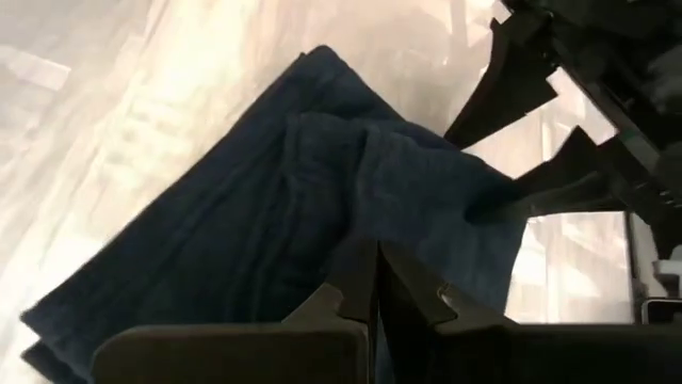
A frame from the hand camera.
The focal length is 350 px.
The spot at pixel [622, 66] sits 14 cm from the camera.
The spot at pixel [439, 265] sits 19 cm from the camera.
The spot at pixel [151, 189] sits 16 cm from the camera.
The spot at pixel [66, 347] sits 13 cm from the camera.
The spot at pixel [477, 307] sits 6 cm from the camera.
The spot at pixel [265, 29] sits 21 cm from the camera.
